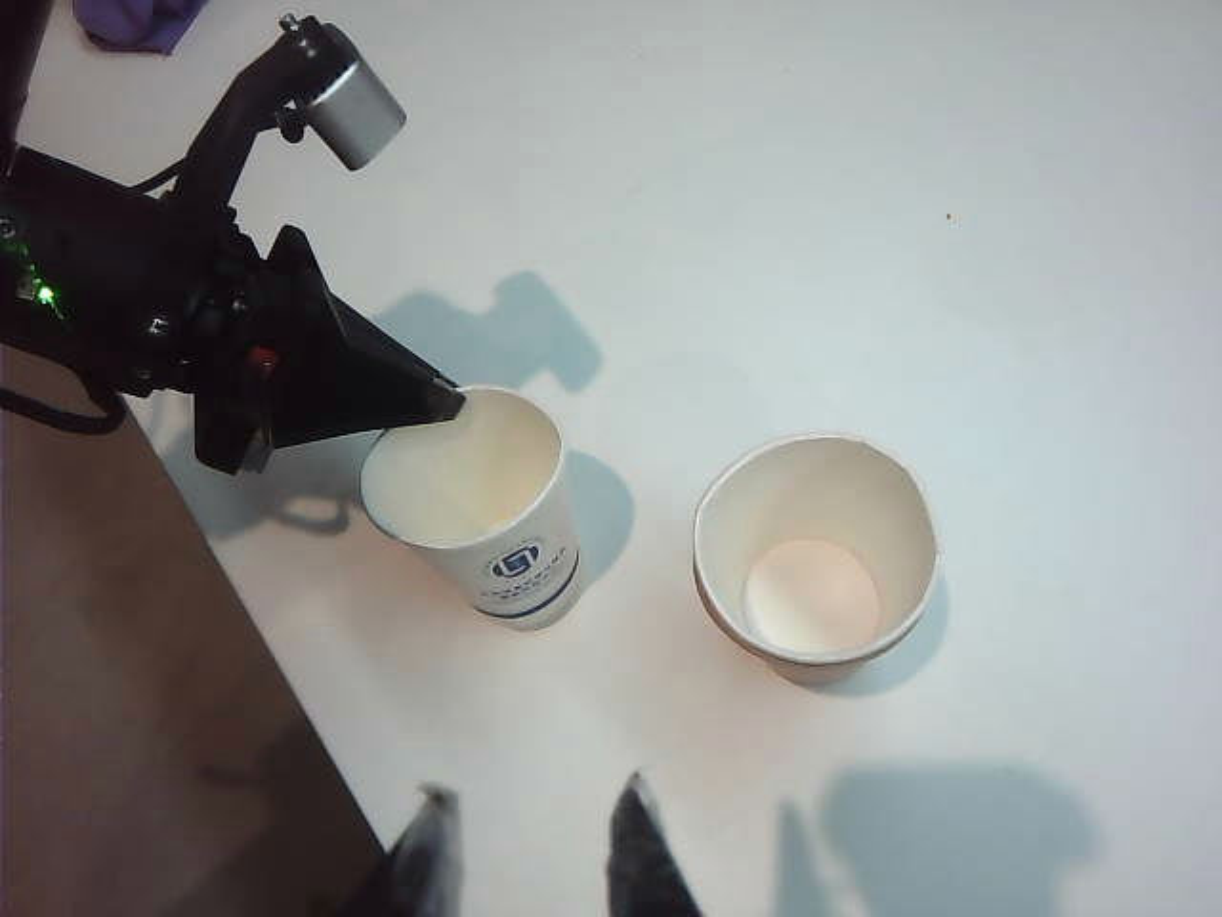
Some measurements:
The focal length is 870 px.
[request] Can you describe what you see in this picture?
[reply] Two open paper cups stand on a white table, with a black robot arm reaching in from the left so its gripper tip is at the rim of one cup, and the tips of my own gripper showing at the bottom.
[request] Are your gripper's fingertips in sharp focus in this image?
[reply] No, the fingertips at the bottom edge look blurry.
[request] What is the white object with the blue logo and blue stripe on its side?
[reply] It is a paper cup.
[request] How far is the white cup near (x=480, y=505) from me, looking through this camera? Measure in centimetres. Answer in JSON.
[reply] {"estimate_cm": 35.6}
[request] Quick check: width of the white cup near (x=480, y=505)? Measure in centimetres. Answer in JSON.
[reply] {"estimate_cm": 8.8}
